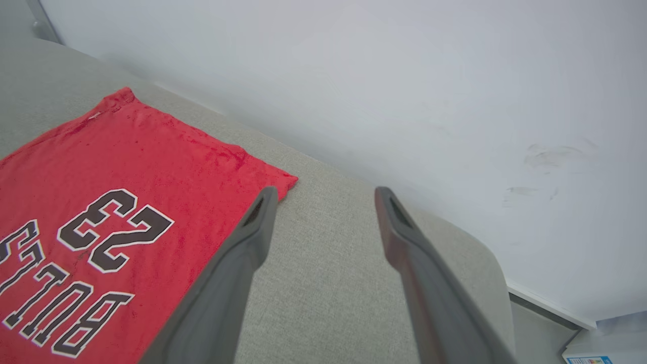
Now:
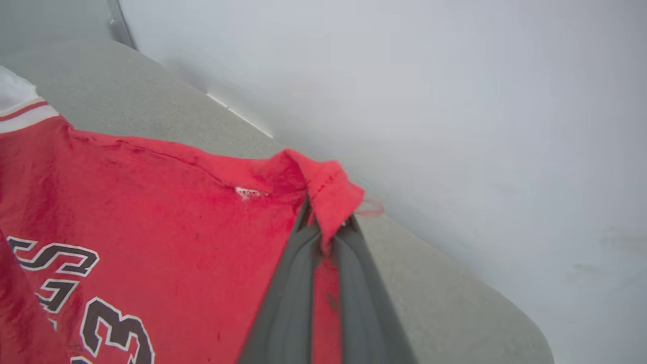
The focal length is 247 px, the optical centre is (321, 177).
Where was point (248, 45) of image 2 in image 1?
[187, 28]
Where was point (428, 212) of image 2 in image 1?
[380, 168]
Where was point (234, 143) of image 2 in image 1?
[183, 119]
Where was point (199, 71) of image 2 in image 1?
[139, 63]
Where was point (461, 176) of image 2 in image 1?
[401, 127]
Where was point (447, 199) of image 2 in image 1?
[393, 152]
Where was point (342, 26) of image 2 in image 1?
out of view
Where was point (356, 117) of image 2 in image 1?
[301, 86]
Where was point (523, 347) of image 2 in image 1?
[469, 259]
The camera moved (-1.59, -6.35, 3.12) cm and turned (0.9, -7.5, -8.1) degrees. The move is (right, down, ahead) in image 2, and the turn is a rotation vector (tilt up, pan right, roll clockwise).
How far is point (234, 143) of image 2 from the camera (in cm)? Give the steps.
Match in image 1: (183, 119)
Lens distortion: small
Corrected for the turn = (183, 119) rotated by (-0.9, 7.5, 8.1) degrees = (232, 111)
Parallax in y = 111 − 143 = -32 px
Pixels from centre = 111 − 177 = -66 px
Depth = (focal length × move down − pixels from centre × move ahead) / parallax = (247 × (-6.35) − (-66) × 3.12) / (-32) = (-1568.45 − (-205.92)) / (-32) = -1362.53 / (-32) = 42.6 cm
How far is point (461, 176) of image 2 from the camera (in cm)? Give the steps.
Match in image 1: (401, 127)
Lens distortion: small
Corrected for the turn = (401, 127) rotated by (-0.9, 7.5, 8.1) degrees = (445, 143)
Parallax in y = 143 − 176 = -33 px
Pixels from centre = 143 − 177 = -34 px
Depth = (focal length × move down − pixels from centre × move ahead) / parallax = (247 × (-6.35) − (-34) × 3.12) / (-33) = (-1568.45 − (-106.08)) / (-33) = -1462.37 / (-33) = 44.3 cm
